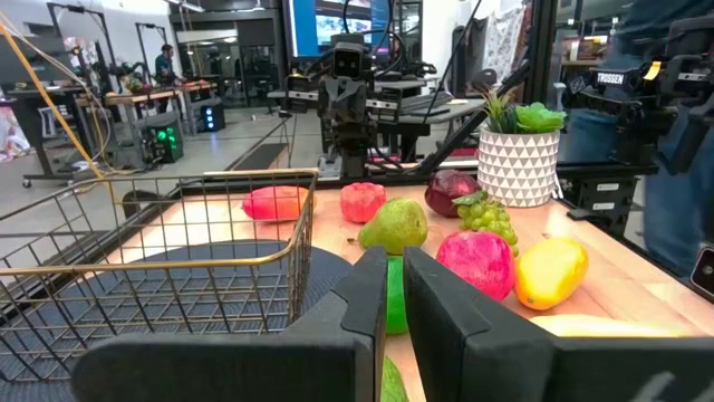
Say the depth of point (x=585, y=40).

501.5 cm

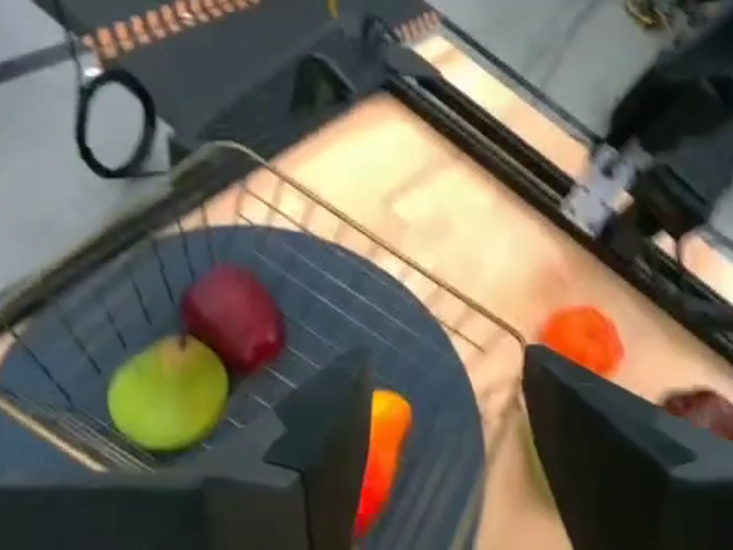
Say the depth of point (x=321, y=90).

59.8 cm

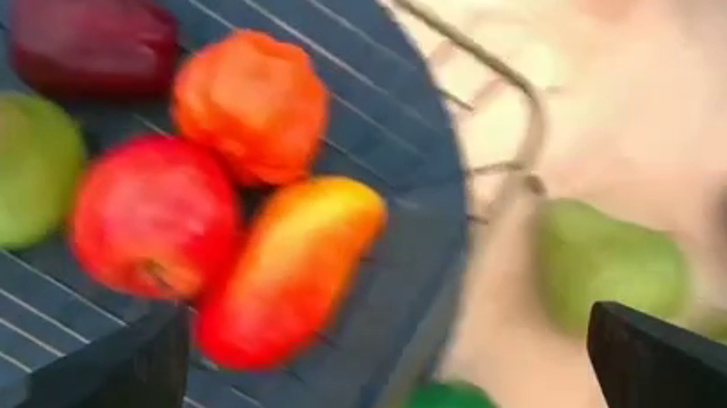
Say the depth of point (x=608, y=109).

40.8 cm

